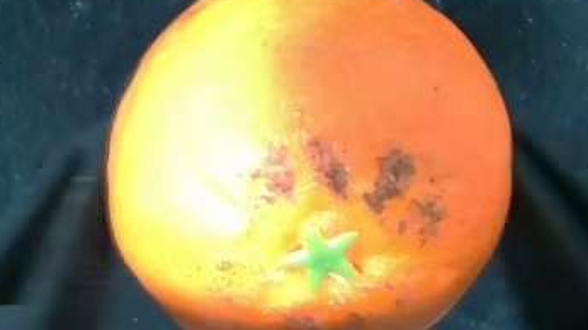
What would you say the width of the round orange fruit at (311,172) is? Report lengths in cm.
About 6.1 centimeters, judging by the image.
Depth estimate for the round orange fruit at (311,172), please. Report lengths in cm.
Roughly 6.8 centimeters from the viewpoint.
